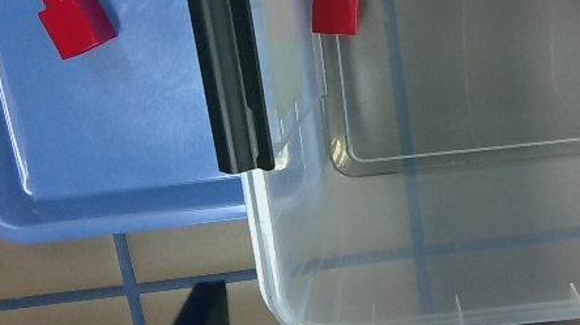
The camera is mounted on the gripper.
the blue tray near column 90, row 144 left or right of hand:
left
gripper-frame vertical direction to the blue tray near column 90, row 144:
down
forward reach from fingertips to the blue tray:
30.3 centimetres
